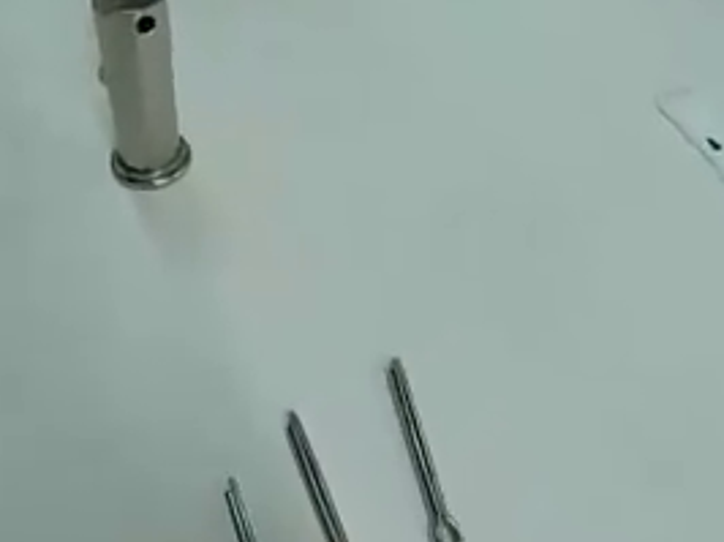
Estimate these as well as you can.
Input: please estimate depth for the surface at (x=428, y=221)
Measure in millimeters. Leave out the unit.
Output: 187
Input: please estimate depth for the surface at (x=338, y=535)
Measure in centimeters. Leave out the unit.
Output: 12.5
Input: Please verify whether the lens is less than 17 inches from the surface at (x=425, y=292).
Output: Yes.
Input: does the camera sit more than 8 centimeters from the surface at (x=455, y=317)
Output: Yes.
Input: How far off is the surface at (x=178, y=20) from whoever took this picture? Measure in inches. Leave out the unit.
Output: 9.2
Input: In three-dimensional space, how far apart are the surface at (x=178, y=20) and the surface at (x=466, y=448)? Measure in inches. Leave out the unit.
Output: 8.3
